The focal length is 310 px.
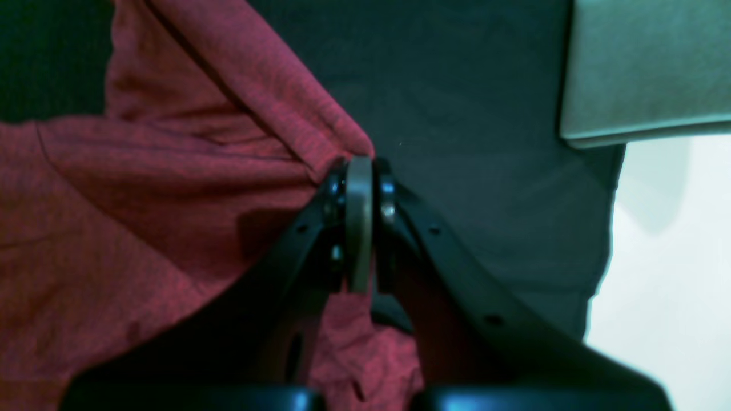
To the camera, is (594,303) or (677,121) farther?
(594,303)

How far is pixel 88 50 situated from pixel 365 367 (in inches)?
8.87

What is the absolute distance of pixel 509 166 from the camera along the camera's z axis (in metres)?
0.230

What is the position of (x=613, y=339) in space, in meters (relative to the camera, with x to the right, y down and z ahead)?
(0.220, 0.119, 0.277)

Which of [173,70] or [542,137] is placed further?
[542,137]

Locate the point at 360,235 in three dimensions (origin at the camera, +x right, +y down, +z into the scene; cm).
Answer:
(-0.2, 0.9, 9.4)

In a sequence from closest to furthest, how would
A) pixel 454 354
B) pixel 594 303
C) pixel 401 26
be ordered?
pixel 454 354 < pixel 401 26 < pixel 594 303

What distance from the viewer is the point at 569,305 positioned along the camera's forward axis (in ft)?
0.844

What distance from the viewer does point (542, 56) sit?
0.760 feet

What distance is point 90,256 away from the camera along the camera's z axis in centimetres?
14.5

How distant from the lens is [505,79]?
224mm

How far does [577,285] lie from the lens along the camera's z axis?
10.16 inches

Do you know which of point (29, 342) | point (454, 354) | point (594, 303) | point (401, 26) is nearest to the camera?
point (454, 354)

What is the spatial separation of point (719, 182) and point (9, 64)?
55.5cm

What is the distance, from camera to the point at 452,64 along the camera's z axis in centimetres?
21.0

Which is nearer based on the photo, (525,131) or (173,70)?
(173,70)

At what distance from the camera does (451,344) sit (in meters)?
0.065

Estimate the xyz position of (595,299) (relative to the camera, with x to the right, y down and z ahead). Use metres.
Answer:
(0.196, 0.081, 0.266)

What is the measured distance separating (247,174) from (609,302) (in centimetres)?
31.2

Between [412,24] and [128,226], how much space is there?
0.647 feet

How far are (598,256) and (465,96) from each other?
0.181 meters

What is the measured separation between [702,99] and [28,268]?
342 mm

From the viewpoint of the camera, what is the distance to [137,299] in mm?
149
